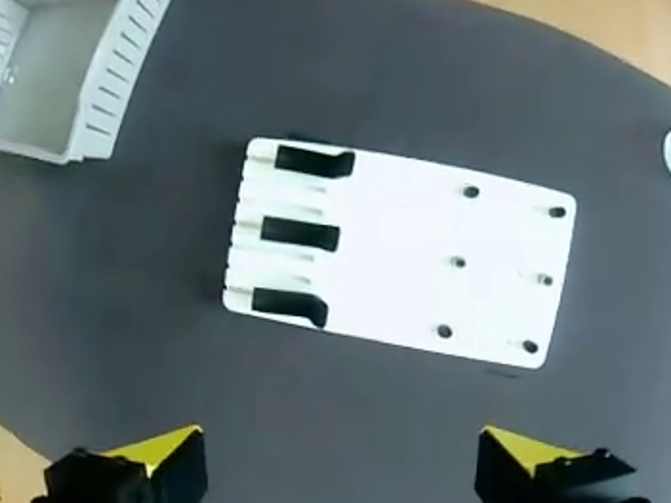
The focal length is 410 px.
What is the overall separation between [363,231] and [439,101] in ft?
0.446

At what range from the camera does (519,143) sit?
12.75 inches

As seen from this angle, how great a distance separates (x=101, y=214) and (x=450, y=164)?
356 mm

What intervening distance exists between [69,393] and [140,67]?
39.1 cm

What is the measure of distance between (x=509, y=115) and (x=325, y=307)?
23.5 centimetres

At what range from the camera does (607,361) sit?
31.1 cm

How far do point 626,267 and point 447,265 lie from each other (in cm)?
18.1

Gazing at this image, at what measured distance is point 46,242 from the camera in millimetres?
397

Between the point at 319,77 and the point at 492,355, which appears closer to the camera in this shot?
the point at 492,355

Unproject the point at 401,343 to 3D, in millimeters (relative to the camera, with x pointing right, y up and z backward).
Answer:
(56, -79, -335)

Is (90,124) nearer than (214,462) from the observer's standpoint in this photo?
Yes

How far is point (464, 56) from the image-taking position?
12.98 inches

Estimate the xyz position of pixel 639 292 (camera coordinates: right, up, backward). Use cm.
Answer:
(29.1, -3.1, -30.6)

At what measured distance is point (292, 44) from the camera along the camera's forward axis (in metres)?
0.353

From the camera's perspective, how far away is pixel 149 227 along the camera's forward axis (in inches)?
14.78

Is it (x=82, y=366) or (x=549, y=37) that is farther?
(x=82, y=366)

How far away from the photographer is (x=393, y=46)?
0.339 meters

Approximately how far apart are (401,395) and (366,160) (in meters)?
0.208

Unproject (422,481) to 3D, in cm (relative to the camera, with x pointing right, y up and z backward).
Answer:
(8.3, -22.2, -33.9)

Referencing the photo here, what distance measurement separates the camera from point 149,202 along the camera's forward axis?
37.5 centimetres

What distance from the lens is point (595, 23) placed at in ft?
3.207
